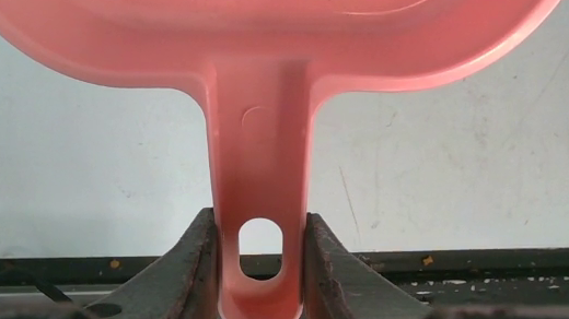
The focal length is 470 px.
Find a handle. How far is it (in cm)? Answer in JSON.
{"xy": [258, 107], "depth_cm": 11.7}
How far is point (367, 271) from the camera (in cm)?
9.7
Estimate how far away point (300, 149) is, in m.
0.120
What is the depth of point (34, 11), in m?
0.110
